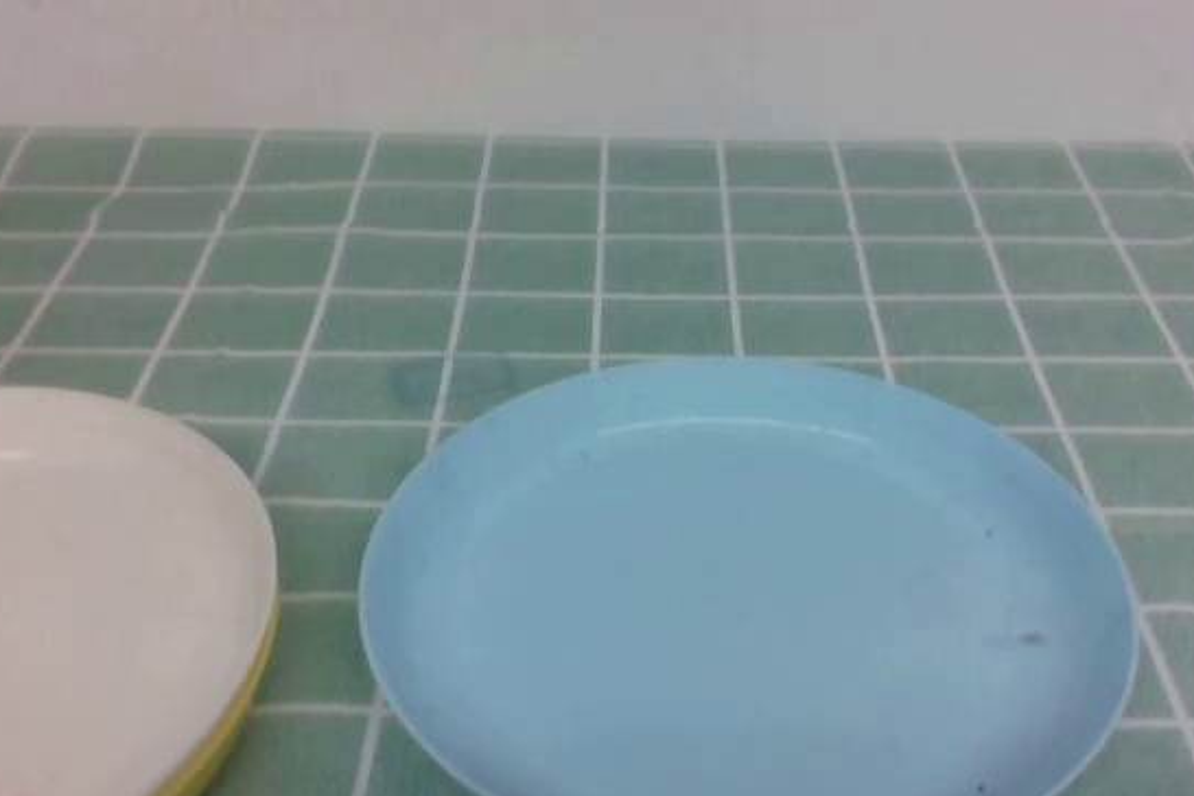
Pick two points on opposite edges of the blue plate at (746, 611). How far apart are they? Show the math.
Real span ≈ 18.8 cm
Edge pixels: (359, 586), (1138, 655)
Apparent span = √((1138 - 359)² + (655 - 586)²) = 782 px
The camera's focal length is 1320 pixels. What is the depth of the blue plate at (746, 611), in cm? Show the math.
Distance from the camera = focal length · real span / apparent span = 1320 · 18.8 / 782 = 31.7 cm
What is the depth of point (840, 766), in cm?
30.6
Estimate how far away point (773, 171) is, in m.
0.518
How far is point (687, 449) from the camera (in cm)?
39.0
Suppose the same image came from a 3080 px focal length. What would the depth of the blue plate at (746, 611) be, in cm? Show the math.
Distance from the camera = focal length · real span / apparent span = 3080 · 18.8 / 782 = 74.0 cm
